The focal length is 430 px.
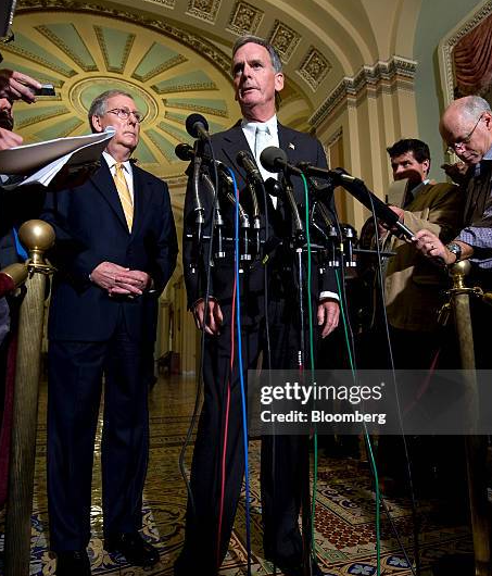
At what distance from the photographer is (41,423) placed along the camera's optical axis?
14.5ft

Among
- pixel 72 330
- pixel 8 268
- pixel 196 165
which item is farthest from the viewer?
pixel 72 330

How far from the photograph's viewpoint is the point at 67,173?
1086 mm

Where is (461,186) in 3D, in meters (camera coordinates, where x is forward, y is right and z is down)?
(1.96, 0.97, -0.46)

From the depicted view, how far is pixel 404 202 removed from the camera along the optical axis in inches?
92.9

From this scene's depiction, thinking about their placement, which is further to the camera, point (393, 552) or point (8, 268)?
point (393, 552)

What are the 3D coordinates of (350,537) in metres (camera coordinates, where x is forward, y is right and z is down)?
(1.68, 0.41, 0.98)

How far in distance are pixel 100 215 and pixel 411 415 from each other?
68.1 inches

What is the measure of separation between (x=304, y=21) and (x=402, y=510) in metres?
6.15

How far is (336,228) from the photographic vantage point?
1150 mm

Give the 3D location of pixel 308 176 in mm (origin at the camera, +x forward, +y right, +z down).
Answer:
(1115, 164, -290)

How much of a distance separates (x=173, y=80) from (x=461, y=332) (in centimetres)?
823

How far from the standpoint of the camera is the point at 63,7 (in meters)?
6.42

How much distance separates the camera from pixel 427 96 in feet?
17.6

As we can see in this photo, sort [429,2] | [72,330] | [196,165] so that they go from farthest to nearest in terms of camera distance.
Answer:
[429,2] → [72,330] → [196,165]

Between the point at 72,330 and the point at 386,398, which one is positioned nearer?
the point at 72,330

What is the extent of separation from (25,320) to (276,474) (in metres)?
0.87

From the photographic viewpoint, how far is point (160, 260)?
1.68 meters

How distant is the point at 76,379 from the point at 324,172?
40.6 inches

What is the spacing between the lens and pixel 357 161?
18.8 ft

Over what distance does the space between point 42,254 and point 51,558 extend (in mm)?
1193

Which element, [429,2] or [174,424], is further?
[429,2]

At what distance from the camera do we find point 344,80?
5.79 m
